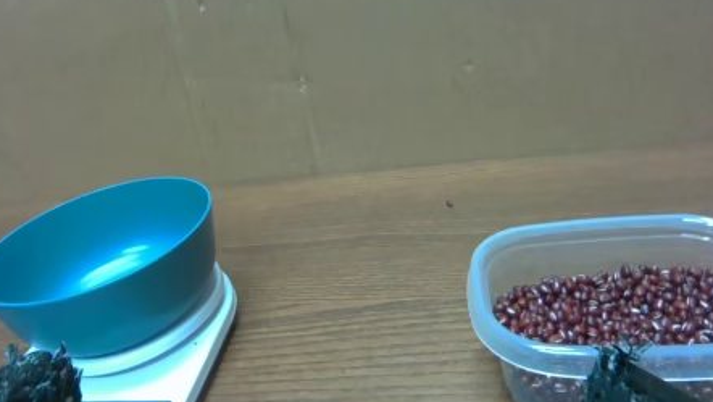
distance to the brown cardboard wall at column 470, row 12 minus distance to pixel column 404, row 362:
0.192 m
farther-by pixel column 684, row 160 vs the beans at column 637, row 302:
0.222 m
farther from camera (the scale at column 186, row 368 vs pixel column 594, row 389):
the scale at column 186, row 368
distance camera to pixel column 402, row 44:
0.567 m
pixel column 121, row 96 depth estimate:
0.638 m
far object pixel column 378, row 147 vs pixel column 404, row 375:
pixel column 378, row 147
